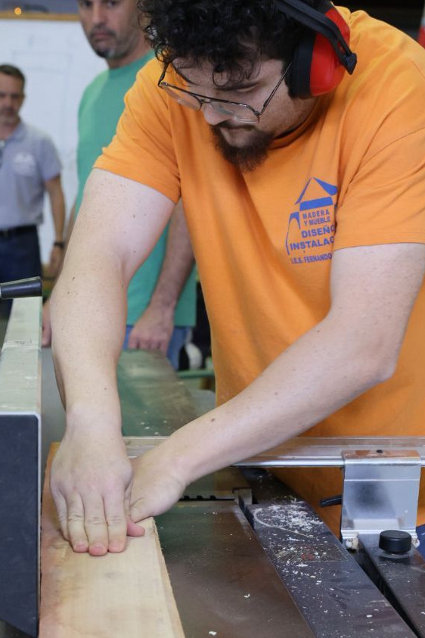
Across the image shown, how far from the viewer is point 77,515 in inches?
48.8

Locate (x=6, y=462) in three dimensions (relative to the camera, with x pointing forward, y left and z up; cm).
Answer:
(94, 18, -13)

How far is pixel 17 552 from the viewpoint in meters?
0.97

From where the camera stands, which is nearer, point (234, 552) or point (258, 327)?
point (234, 552)

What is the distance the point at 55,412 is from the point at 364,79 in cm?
104

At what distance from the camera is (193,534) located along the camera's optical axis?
1.37 meters

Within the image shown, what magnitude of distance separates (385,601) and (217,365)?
649mm

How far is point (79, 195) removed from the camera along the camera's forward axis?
3052 mm

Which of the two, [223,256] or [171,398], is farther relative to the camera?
[171,398]

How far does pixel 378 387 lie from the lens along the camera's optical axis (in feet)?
5.21

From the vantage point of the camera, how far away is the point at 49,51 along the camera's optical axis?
666cm

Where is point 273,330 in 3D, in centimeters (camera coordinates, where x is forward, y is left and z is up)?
(156, -9, -2)

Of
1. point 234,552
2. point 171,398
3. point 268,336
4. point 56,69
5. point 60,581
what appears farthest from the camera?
point 56,69

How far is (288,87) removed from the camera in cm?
134

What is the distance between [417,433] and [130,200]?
56cm

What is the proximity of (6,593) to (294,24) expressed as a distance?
2.43 feet

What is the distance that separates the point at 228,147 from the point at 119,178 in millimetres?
202

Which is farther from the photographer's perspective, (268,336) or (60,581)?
(268,336)

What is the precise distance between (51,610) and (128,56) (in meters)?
2.62

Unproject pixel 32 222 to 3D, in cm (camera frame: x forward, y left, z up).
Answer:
(582, 97, 52)

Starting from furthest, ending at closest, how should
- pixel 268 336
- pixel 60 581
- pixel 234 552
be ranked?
pixel 268 336
pixel 234 552
pixel 60 581

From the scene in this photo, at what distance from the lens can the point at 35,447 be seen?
3.11 feet

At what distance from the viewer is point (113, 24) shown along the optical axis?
338 cm
